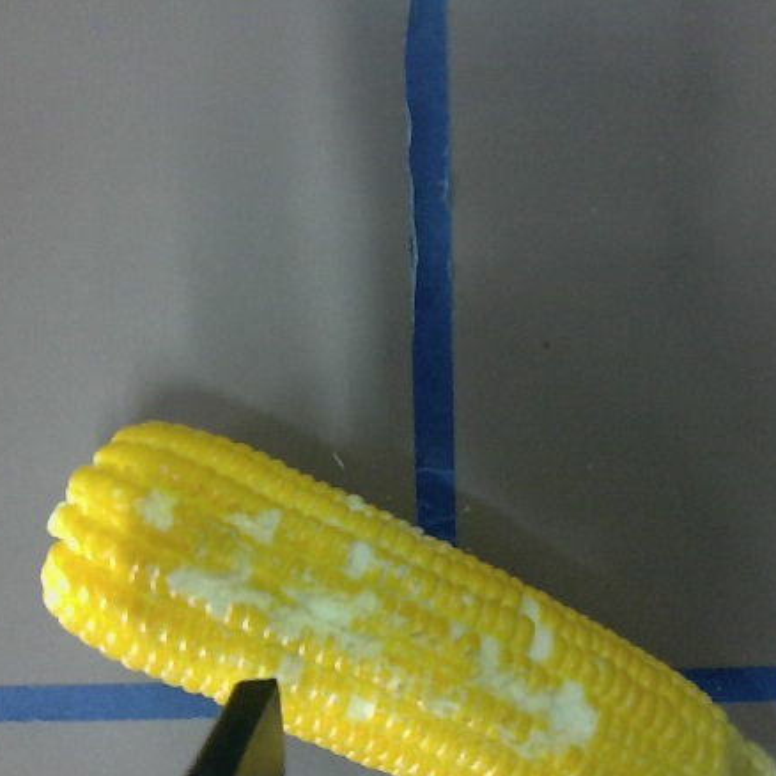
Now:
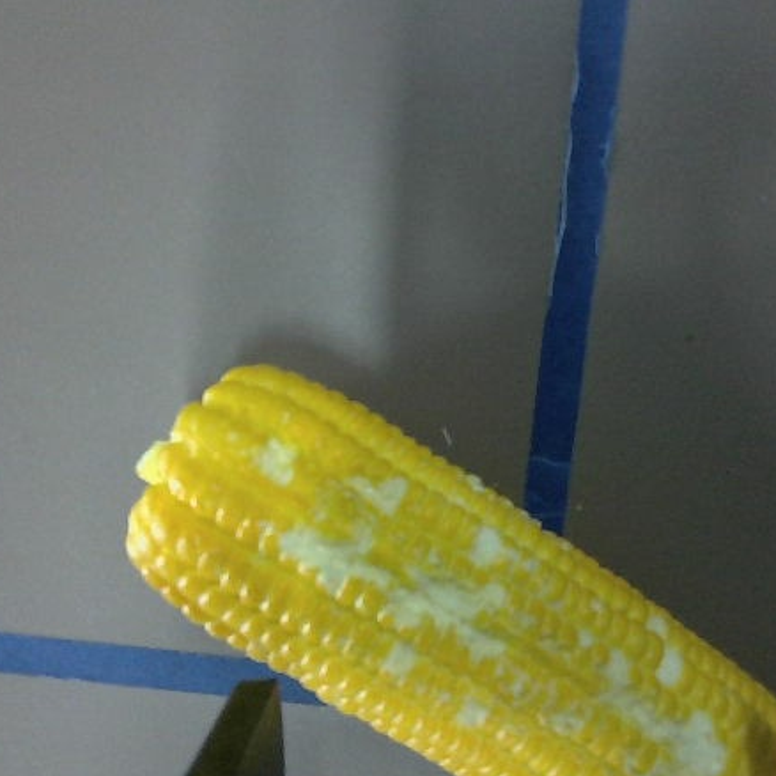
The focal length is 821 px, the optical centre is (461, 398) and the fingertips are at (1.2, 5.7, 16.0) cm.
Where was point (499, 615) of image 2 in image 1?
[372, 619]
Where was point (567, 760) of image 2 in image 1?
[452, 739]
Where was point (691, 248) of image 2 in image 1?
[535, 264]
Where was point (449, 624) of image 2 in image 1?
[328, 633]
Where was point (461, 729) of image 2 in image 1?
[354, 723]
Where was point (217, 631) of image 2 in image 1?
[132, 664]
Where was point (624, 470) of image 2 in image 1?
[503, 470]
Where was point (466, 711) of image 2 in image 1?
[355, 707]
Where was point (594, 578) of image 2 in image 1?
[468, 574]
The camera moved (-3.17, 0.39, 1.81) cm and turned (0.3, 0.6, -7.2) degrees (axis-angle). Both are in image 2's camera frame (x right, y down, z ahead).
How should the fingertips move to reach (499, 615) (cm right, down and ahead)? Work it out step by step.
Match in image 1: (372, 619)
Lens distortion: small
Corrected for the turn = (372, 619) rotated by (-0.3, -0.6, 7.2) degrees = (336, 610)
Disparity in x = 336 - 499 = -163 px
Pixels from centre = 336 - 461 = -125 px
Depth = (focal length × move right - pixels from centre × move ahead) / disparity = (821 × (-3.17) - (-125) × 1.81) / (-163) = (-2602.57 - (-226.25)) / (-163) = -2376.32 / (-163) = 14.6 cm
Right of the camera = (x - centre x) × depth / focal length = (499 - 461) × 14.6 / 821 = 0.7 cm
Down from the camera = (y - centre y) × depth / focal length = (615 - 398) × 14.6 / 821 = 3.9 cm
Offset = (right, down, depth) - fingertips = (0.7, 3.9, 14.6) - (1.2, 5.7, 16.0) = (-0.5, -1.8, -1.4) cm
Between the fingers? no
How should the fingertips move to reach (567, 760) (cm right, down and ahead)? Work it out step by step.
Match in image 1: (452, 739)
Lens distortion: small
Corrected for the turn = (452, 739) rotated by (-0.3, -0.6, 7.2) degrees = (400, 740)
Disparity in x = 400 - 567 = -167 px
Pixels from centre = 400 - 461 = -61 px
Depth = (focal length × move right - pixels from centre × move ahead) / disparity = (821 × (-3.17) - (-61) × 1.81) / (-167) = (-2602.57 - (-110.41)) / (-167) = -2492.16 / (-167) = 14.9 cm
Right of the camera = (x - centre x) × depth / focal length = (567 - 461) × 14.9 / 821 = 1.9 cm
Down from the camera = (y - centre y) × depth / focal length = (760 - 398) × 14.9 / 821 = 6.6 cm
Offset = (right, down, depth) - fingertips = (1.9, 6.6, 14.9) - (1.2, 5.7, 16.0) = (0.7, 0.9, -1.1) cm
Between the fingers? yes
